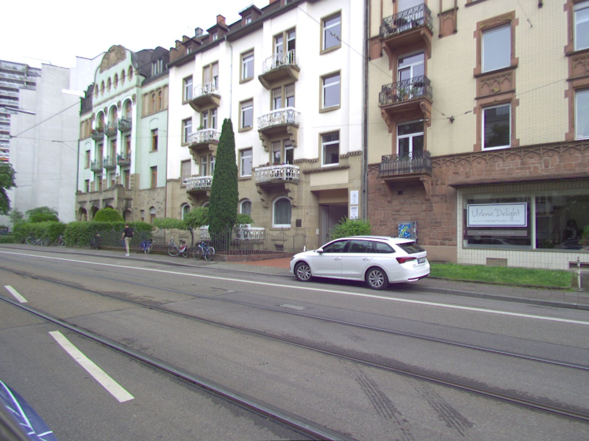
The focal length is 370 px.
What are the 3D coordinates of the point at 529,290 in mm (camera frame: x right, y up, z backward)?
(6540, -1884, -9995)

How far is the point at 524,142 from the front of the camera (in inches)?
601

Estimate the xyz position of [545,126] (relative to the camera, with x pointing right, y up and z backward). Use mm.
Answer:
(10362, 3792, -14815)

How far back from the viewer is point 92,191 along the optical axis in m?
41.7

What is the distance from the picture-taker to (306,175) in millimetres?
22482

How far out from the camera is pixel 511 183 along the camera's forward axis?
15.4 metres

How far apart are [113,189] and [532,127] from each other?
3361 centimetres

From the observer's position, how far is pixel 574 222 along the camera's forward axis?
18310 millimetres

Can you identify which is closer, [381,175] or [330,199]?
[381,175]

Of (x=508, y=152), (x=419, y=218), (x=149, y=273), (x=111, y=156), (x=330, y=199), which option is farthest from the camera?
(x=111, y=156)

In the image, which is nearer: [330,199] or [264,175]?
[330,199]

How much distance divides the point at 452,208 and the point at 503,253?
9.54 ft

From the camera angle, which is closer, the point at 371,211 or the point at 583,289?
the point at 583,289

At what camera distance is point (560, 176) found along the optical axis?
13679 millimetres

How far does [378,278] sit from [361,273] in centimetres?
56

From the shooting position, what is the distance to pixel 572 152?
1419cm

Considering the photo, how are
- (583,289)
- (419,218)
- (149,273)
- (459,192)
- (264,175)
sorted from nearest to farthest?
(583,289), (149,273), (459,192), (419,218), (264,175)

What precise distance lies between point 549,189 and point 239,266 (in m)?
13.3

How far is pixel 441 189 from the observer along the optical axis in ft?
57.1

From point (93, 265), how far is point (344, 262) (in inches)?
461

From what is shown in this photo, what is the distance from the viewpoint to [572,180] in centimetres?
1414

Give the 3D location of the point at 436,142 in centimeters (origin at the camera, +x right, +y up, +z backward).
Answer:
(692, 368, -1766)

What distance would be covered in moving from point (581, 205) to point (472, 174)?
6.87 meters
